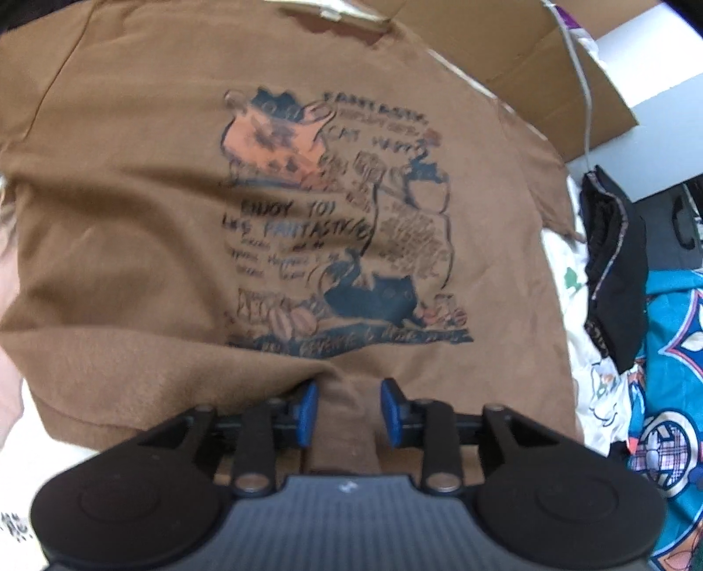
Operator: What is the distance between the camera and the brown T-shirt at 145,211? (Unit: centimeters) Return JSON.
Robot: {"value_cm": 14.5}
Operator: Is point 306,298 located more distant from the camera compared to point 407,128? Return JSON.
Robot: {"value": false}
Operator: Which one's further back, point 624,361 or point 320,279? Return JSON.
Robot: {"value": "point 624,361"}
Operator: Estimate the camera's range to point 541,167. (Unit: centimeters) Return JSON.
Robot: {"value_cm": 40.5}
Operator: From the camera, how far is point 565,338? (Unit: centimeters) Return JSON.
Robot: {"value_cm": 32.0}
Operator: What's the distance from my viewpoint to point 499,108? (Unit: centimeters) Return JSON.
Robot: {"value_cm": 38.9}
